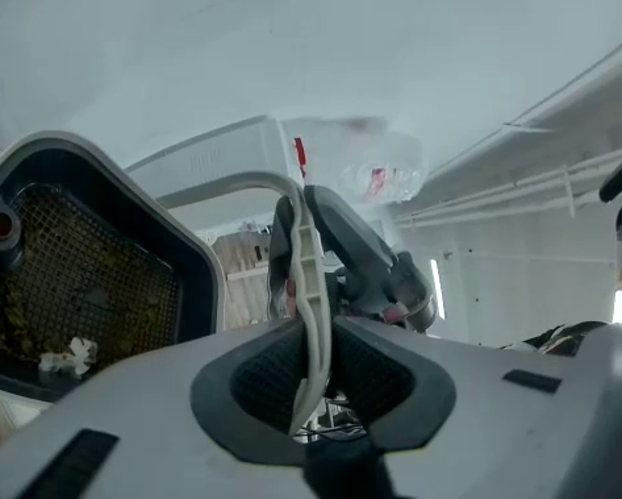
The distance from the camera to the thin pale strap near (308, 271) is 0.114 metres.
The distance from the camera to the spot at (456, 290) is 3.157 metres.
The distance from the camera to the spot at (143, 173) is 0.522 metres.
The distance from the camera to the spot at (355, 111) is 0.538 metres.
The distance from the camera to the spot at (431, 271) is 3.345 metres.
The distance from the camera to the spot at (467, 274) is 2.912 metres.
